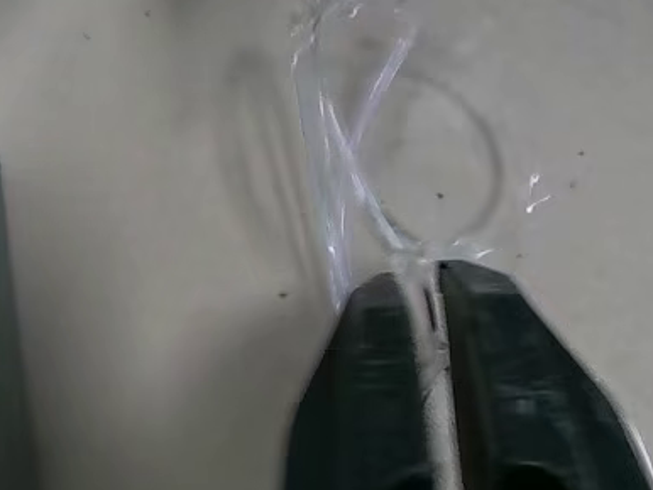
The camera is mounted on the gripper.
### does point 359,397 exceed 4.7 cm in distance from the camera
yes

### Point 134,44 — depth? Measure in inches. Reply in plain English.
Seen from the camera, point 134,44 lies at a depth of 6.1 in.

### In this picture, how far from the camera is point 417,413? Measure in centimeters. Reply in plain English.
The camera sees point 417,413 at a depth of 6.7 cm.

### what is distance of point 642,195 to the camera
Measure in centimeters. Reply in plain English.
The camera sees point 642,195 at a depth of 13.4 cm.

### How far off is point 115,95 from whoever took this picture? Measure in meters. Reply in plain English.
From the lens, point 115,95 is about 0.151 m away.

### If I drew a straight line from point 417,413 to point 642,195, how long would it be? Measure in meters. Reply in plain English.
The distance of point 417,413 from point 642,195 is about 0.092 m.

